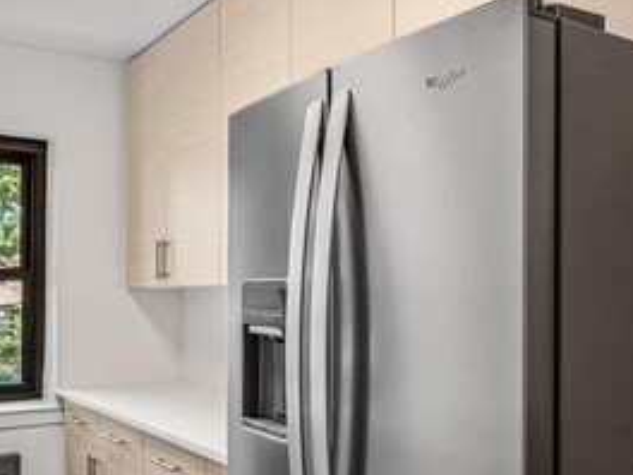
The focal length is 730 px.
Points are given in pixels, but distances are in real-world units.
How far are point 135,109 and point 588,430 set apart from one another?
282 centimetres

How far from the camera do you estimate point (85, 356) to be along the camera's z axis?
3305mm

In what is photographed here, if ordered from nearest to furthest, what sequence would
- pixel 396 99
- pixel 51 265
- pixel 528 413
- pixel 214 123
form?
pixel 528 413 → pixel 396 99 → pixel 214 123 → pixel 51 265

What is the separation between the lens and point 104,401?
283 centimetres

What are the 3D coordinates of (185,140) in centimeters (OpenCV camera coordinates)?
(-54, -39, 296)

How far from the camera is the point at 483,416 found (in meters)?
1.04

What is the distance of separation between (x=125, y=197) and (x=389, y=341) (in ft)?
8.45

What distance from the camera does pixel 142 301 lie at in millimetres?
3517

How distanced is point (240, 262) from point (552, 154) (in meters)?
0.75

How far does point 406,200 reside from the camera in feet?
3.86

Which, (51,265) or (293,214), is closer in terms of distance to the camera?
(293,214)

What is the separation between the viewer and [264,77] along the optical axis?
8.15 feet

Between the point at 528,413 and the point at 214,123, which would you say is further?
the point at 214,123

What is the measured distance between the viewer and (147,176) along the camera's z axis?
327cm

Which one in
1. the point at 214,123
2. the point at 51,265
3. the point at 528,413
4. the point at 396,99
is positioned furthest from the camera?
the point at 51,265

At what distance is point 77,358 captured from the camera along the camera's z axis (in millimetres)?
3283

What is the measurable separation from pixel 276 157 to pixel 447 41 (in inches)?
17.7

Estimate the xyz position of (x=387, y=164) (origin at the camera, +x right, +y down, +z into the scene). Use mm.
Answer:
(108, -114, 1214)

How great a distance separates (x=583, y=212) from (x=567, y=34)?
0.25 m

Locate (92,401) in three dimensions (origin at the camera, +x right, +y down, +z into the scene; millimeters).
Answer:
(-918, 671, 2842)

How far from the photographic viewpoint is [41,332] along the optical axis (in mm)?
3341

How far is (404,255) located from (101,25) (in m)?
2.31

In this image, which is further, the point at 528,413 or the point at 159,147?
the point at 159,147
